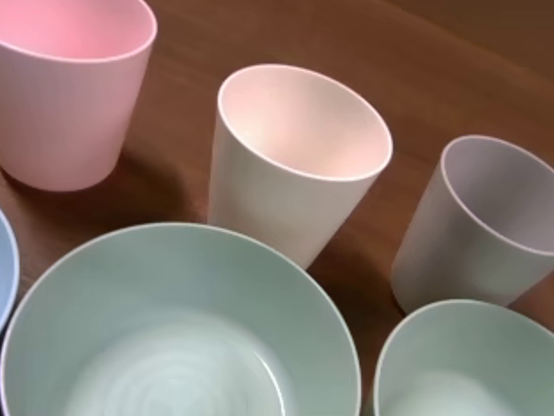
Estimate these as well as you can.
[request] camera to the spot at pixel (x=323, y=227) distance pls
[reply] 25.2 cm
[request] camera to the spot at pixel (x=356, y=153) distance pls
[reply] 27.1 cm
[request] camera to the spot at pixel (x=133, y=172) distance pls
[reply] 31.7 cm
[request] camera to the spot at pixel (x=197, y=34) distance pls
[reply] 43.3 cm
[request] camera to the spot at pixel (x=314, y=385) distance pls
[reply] 22.6 cm
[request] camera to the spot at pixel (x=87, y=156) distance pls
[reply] 27.5 cm
